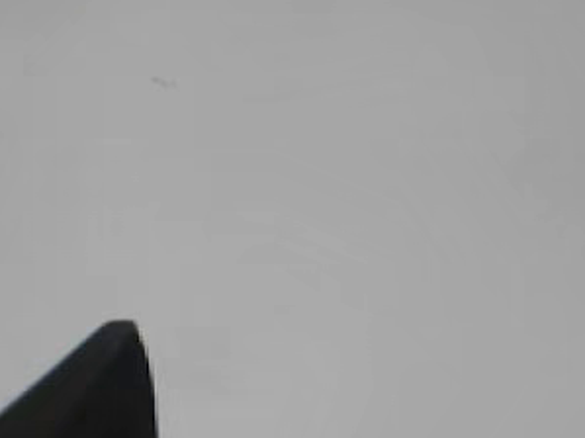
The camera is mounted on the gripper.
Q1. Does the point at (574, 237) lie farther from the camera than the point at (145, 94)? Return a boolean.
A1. false

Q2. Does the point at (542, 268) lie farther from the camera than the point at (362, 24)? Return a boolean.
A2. false

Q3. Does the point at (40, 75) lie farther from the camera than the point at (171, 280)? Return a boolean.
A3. true

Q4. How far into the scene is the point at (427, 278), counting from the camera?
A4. I'd estimate 39.4 centimeters.

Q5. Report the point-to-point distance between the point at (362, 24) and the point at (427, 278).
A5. Just about 15.5 centimeters.

